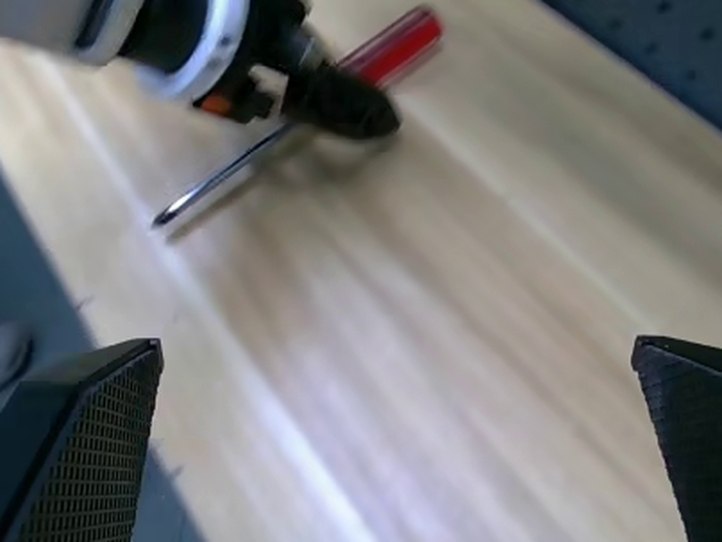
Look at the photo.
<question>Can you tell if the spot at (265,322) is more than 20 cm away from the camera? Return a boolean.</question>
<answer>true</answer>
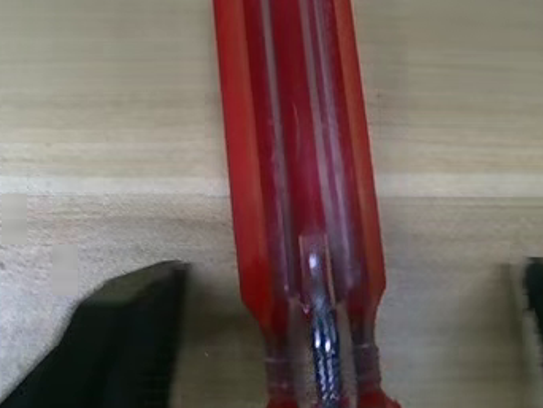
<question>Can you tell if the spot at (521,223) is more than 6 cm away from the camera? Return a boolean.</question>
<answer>true</answer>
